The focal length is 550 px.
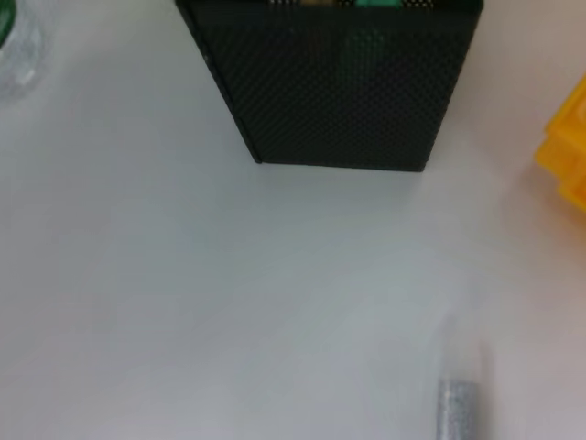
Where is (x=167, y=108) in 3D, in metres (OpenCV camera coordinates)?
(-0.058, -0.050, 0.246)

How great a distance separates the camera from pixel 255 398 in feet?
0.685

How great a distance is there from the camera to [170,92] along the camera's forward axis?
248 millimetres

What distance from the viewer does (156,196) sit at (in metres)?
0.235

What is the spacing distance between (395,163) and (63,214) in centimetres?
14.0

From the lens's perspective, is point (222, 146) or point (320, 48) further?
point (222, 146)

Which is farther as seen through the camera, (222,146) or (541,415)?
(222,146)

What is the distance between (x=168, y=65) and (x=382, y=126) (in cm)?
11.5

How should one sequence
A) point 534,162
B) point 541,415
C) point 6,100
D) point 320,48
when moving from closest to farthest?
point 320,48 → point 541,415 → point 534,162 → point 6,100

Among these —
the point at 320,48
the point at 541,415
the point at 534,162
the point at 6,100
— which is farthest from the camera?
the point at 6,100

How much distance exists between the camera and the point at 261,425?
20.6 centimetres

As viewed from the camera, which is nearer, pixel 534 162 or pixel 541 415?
pixel 541 415

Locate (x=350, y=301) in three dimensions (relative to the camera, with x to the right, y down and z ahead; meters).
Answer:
(0.020, 0.031, 0.216)

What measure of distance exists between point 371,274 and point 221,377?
7.0 centimetres

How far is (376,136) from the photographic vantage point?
19.5cm

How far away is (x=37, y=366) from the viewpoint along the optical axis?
220mm

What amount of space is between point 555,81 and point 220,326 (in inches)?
6.69

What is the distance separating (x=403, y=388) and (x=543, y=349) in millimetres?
53

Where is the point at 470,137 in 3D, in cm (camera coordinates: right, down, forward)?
(7.0, -3.4, 22.9)

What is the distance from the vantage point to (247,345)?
0.214 meters

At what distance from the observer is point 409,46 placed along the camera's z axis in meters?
0.139

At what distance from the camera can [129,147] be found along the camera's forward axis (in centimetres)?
24.2
